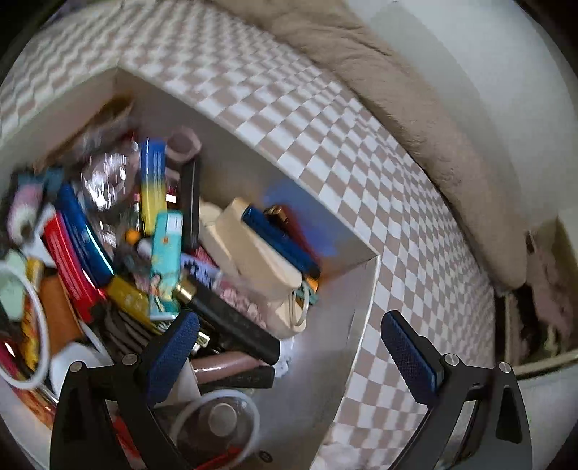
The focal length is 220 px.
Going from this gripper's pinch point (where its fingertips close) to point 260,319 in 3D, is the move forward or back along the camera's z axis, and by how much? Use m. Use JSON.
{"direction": "forward", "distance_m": 0.027}

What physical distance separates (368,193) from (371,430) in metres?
0.421

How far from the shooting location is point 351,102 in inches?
20.69

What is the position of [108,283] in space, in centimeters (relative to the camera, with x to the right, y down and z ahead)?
(-12.2, 2.3, 11.0)

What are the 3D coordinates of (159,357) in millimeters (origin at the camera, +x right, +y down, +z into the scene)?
(-54, 45, 72)

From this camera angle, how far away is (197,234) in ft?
0.525

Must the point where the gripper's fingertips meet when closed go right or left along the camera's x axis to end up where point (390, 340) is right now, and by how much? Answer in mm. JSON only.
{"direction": "right", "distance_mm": 49}

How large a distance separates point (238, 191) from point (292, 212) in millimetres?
49

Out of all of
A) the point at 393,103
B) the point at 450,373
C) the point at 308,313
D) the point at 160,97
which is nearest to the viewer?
the point at 450,373

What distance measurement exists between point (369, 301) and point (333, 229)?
6.3cm

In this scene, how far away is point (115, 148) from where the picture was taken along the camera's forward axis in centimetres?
12.8

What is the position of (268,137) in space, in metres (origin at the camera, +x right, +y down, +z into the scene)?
(-0.035, -0.170, 0.310)

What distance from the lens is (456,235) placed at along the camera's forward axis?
25.99 inches

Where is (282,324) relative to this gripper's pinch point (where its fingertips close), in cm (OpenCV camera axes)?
(-0.8, 2.2, 3.6)

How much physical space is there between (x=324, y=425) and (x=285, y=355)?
0.244ft

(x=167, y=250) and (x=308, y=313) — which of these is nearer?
(x=167, y=250)

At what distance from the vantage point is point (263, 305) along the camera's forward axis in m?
0.162

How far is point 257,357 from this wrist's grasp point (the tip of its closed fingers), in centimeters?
4.2

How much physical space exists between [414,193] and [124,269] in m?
0.639

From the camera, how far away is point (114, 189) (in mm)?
124

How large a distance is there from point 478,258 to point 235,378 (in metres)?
1.033

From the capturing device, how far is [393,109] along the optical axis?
53.6 centimetres

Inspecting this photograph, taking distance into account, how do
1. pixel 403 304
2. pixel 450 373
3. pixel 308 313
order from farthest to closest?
pixel 403 304 → pixel 308 313 → pixel 450 373

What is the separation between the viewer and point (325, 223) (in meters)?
0.173

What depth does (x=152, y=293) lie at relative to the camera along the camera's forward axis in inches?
4.65

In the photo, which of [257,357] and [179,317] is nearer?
[179,317]

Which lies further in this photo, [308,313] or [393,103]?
[393,103]
